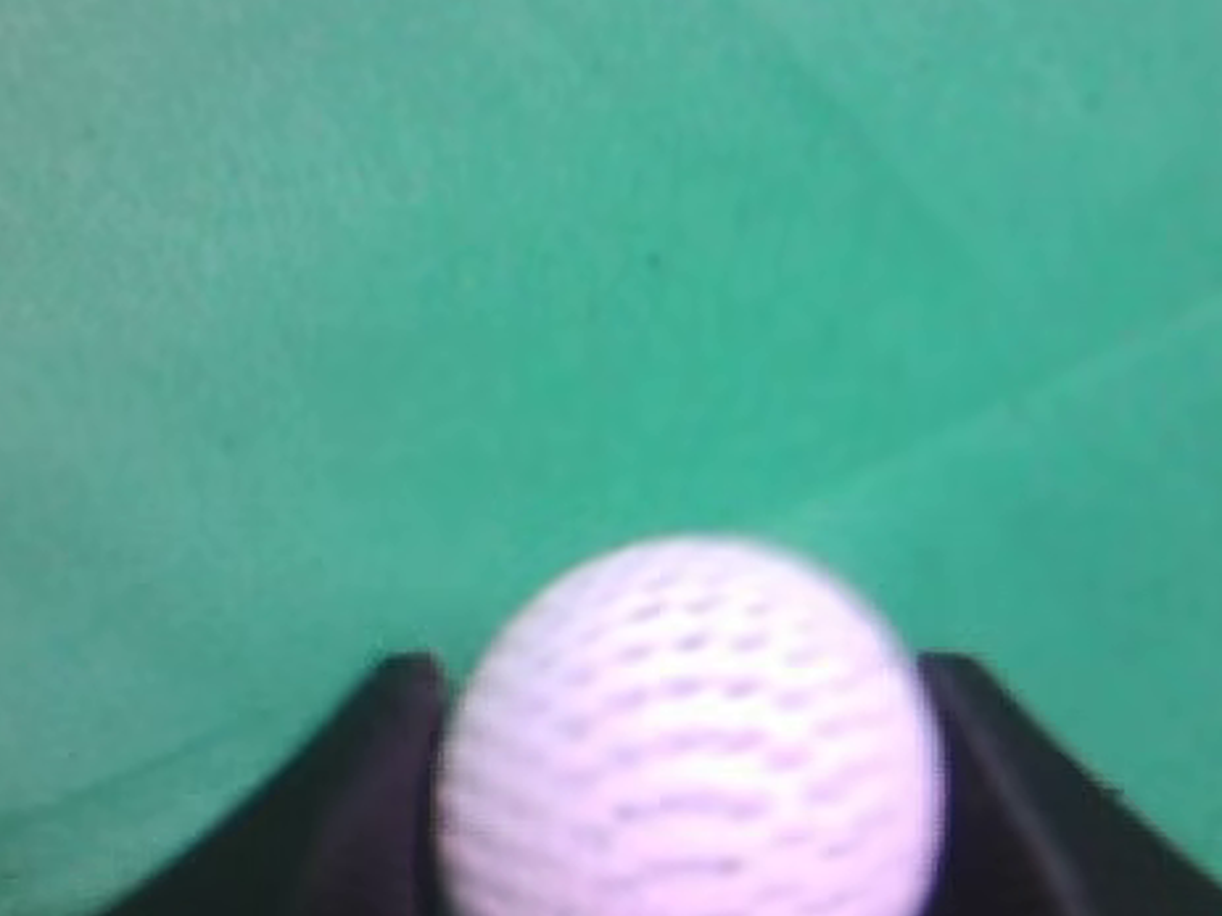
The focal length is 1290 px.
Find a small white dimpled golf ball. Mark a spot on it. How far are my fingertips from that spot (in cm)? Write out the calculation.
Where the fingertips would meet: at (684, 754), depth ~ 12.0 cm
Small white dimpled golf ball: at (692, 793), depth ~ 9.2 cm
Forward = object depth - fingertip depth = 9.2 - 12.0 = -2.8 cm
Right of the fingertips ~ 0.0 cm
Down from the fingertips ~ -0.5 cm
Straight-line distance = sqrt(forward**2 + right**2 + down**2) = sqrt((-2.8)**2 + 0.0**2 + (-0.5)**2) = 2.8 cm
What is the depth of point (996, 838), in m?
0.09
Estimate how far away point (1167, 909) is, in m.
0.08
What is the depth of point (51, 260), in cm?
12.5
